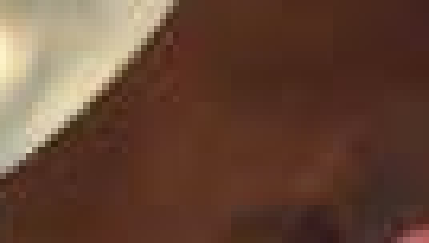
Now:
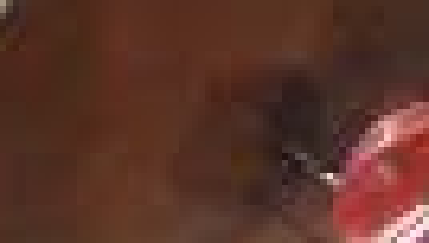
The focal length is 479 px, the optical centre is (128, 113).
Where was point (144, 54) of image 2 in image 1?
[177, 179]
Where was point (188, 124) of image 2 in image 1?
out of view
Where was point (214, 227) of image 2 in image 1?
out of view
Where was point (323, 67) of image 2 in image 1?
[342, 202]
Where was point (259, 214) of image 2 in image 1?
out of view
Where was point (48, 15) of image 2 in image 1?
[93, 135]
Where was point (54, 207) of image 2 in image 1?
out of view
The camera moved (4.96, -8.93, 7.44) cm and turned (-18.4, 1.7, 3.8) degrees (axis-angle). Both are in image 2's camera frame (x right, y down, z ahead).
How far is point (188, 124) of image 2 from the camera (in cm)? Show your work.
Match in image 1: out of view, so can't triangulate
Depth by eye ~ 130.0 cm
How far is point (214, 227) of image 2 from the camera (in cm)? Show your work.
Match in image 1: out of view, so can't triangulate
Depth by eye ~ 155.6 cm
